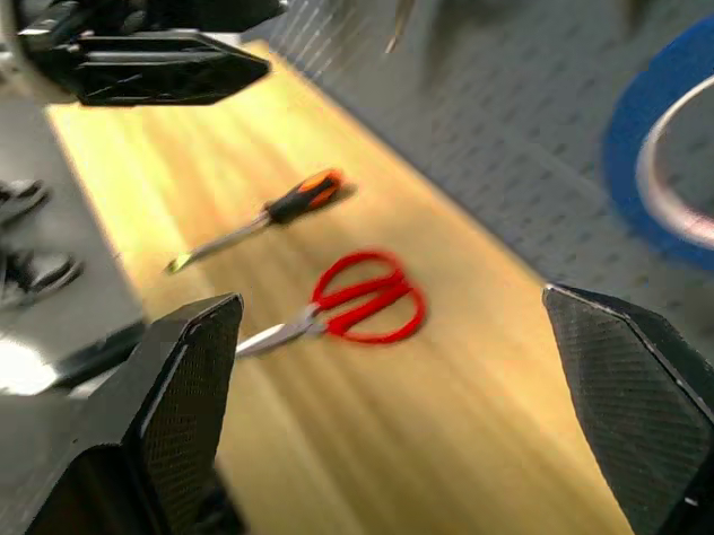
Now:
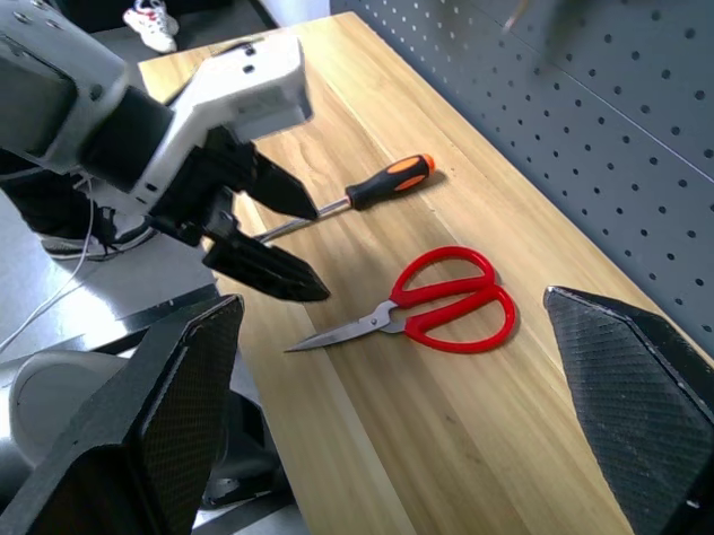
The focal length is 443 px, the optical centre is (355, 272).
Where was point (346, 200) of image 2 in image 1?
[264, 215]
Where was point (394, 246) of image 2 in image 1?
[311, 255]
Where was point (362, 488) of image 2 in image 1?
[297, 478]
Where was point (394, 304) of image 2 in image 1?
[317, 306]
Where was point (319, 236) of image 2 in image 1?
[240, 252]
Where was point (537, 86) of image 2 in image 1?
[424, 100]
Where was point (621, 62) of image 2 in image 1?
[486, 77]
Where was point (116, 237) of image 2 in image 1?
[36, 281]
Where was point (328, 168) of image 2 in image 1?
[245, 187]
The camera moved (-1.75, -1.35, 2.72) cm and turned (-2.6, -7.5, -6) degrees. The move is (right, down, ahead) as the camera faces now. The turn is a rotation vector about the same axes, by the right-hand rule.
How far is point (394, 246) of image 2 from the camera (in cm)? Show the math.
Same point in image 1: (311, 255)
Lens distortion: small
Without the rotation = (311, 255) rotated by (2.6, 7.5, 6) degrees = (372, 233)
Shift in x = 372 - 394 = -22 px
Pixels from centre = 372 - 355 = 17 px
Depth = (focal length * move right - pixels from centre * move ahead) / shift = (443 * (-1.75) - 17 * 2.72) / (-22) = (-775.25 - 46.24) / (-22) = -821.49 / (-22) = 37.3 cm
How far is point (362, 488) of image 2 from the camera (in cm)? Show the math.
Same point in image 1: (297, 478)
Lens distortion: small
Without the rotation = (297, 478) rotated by (2.6, 7.5, 6) degrees = (336, 448)
Shift in y = 448 - 488 = -40 px
Pixels from centre = 448 - 272 = 176 px
Depth = (focal length * move down - pixels from centre * move ahead) / shift = (443 * (-1.35) - 176 * 2.72) / (-40) = (-598.05 - 478.72) / (-40) = -1076.77 / (-40) = 26.9 cm
